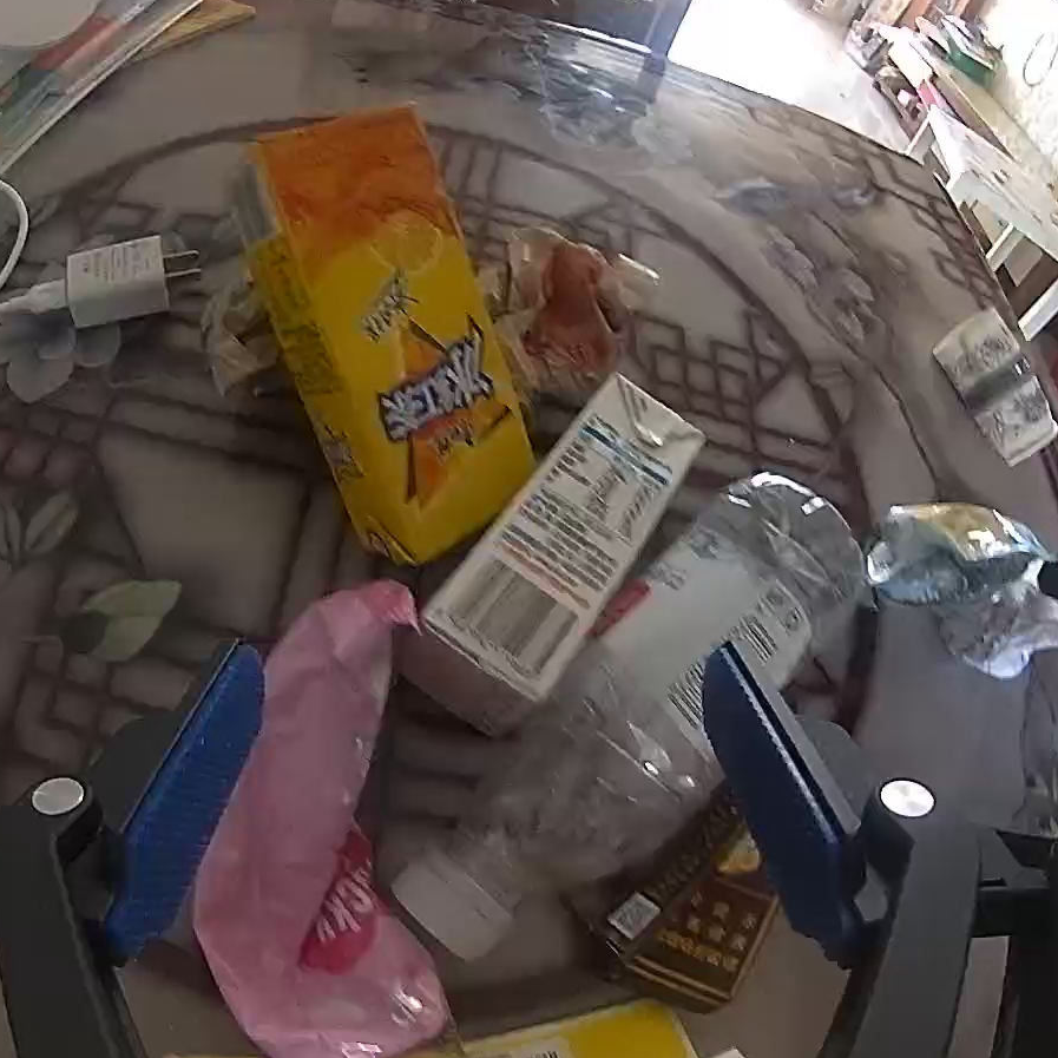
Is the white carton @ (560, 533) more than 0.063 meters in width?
No.

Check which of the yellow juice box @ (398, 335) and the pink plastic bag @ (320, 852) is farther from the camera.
The yellow juice box is further away.

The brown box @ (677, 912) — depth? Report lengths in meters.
Close to 0.186 meters.

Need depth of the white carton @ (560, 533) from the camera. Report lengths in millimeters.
The camera is 202 millimeters from the white carton @ (560, 533).

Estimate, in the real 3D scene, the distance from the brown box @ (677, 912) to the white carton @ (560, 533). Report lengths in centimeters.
Looks like 12.4 centimeters.

